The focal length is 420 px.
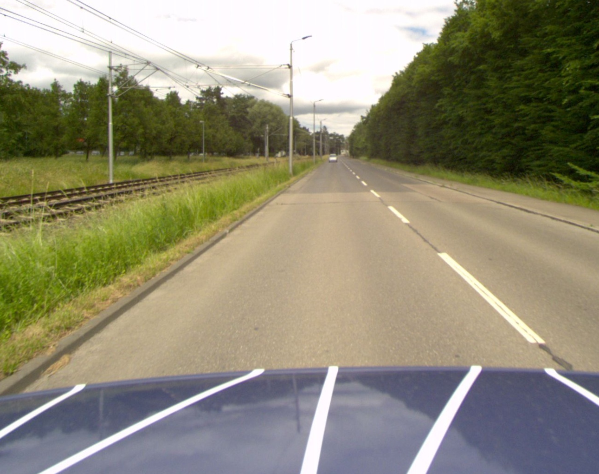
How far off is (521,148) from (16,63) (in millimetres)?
52103

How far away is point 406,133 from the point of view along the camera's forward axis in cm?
4794

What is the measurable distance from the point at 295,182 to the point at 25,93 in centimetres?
4103

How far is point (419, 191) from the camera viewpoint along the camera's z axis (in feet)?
60.5

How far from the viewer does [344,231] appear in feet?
30.9

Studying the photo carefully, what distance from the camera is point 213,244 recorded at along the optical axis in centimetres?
830

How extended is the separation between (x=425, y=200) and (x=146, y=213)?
393 inches

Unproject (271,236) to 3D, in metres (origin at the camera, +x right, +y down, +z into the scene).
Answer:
(-0.53, -0.04, 9.00)

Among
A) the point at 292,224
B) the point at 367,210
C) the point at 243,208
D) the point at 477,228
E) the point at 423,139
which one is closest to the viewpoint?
the point at 477,228

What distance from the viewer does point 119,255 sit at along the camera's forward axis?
5.99 m

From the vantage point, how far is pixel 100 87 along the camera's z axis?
41.8 metres

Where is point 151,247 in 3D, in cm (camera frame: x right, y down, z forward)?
(-229, 12, 704)

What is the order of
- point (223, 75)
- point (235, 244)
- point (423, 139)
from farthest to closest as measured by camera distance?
point (423, 139) > point (223, 75) > point (235, 244)

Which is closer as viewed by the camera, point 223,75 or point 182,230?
point 182,230

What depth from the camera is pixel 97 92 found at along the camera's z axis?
4147cm

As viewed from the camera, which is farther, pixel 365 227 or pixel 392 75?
pixel 392 75

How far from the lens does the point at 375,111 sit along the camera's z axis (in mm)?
75206

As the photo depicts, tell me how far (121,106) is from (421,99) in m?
29.4

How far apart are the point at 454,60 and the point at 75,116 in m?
42.8

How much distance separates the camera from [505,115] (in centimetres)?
2222

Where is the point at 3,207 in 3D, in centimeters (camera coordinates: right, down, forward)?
(-926, -102, 1426)

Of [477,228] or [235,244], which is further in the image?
[477,228]

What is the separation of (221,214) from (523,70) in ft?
55.3
